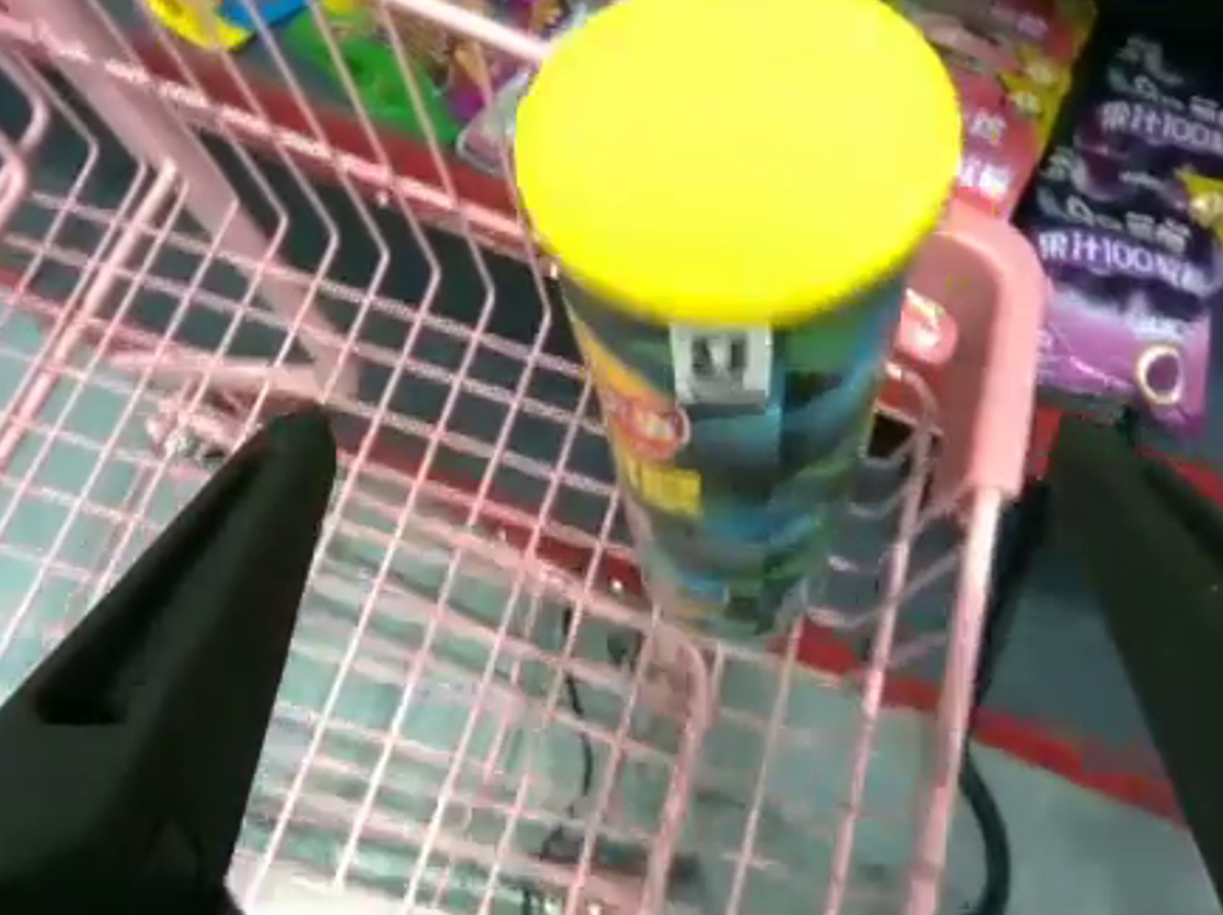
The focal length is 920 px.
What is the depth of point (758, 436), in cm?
17.3
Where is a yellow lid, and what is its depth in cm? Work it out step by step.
Position in the image: (738, 117)
Edge pixels: (515, 146), (958, 146)
Size in the image = 958 - 515 = 443 px
True size ≈ 6.9 cm
Distance = focal length · true size / size in the image = 920 · 6.9 / 443 = 14.3 cm
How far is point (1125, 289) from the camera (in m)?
0.47
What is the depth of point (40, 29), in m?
0.34
